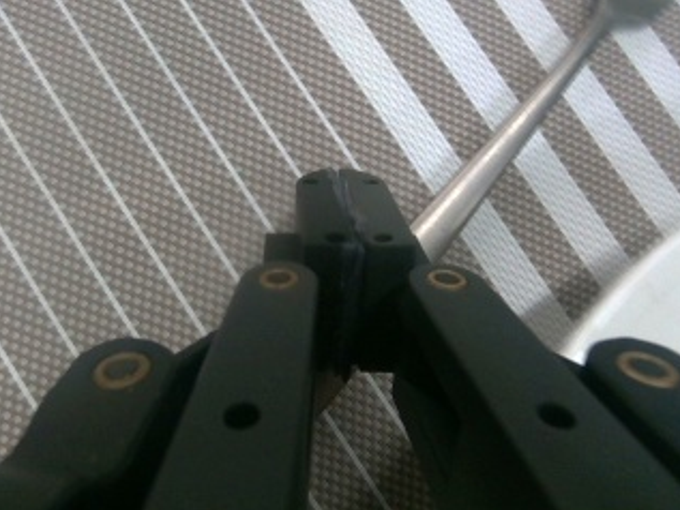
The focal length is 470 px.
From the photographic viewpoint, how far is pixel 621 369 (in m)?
0.07

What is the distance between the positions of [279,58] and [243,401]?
88 millimetres

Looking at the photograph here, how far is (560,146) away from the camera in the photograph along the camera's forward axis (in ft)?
0.40

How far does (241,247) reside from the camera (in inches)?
4.17

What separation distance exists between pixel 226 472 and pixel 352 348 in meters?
0.04

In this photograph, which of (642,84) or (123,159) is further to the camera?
(642,84)

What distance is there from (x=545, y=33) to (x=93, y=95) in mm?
116

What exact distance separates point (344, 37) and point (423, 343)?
0.268 ft

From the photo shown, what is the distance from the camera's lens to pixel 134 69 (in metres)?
0.11

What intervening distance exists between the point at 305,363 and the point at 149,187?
66mm

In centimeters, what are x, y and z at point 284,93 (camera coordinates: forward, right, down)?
(11.2, -1.4, -3.9)

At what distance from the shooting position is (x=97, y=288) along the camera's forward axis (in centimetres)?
10.0

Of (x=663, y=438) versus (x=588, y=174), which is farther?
(x=588, y=174)

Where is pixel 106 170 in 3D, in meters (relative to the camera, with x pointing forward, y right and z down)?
(0.103, -0.054, -0.020)

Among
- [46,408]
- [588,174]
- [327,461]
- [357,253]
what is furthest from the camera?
[588,174]

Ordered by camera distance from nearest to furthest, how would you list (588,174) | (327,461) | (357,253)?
(357,253) → (327,461) → (588,174)

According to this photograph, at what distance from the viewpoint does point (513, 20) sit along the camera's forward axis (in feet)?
0.41

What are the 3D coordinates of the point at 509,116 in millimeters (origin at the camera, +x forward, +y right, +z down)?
(121, 42, -35)

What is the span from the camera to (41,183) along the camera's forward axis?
0.10 meters

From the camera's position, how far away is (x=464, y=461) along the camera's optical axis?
6.3cm

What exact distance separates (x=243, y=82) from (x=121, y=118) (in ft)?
0.10

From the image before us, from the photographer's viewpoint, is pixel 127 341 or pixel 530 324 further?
pixel 530 324

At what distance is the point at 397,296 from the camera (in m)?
0.09
